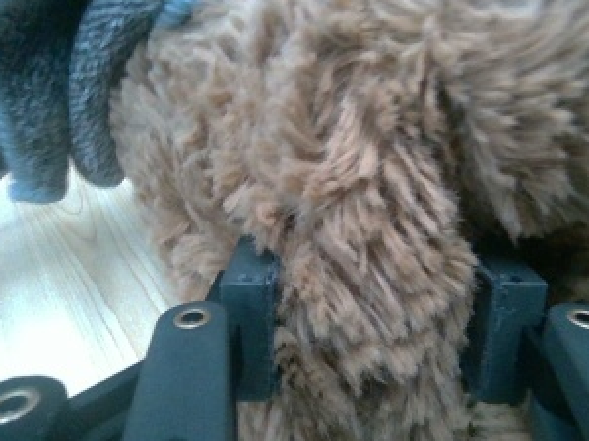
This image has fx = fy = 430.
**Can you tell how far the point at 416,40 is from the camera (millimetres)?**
Roughly 75 mm.

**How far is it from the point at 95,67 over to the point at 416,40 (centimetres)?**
The distance is about 10.1 cm.

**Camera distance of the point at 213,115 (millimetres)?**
Its depth is about 94 mm.

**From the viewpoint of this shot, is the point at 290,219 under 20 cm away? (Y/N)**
Y.

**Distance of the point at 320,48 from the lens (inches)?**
Close to 3.1 in.

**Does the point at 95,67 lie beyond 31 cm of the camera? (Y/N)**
N.

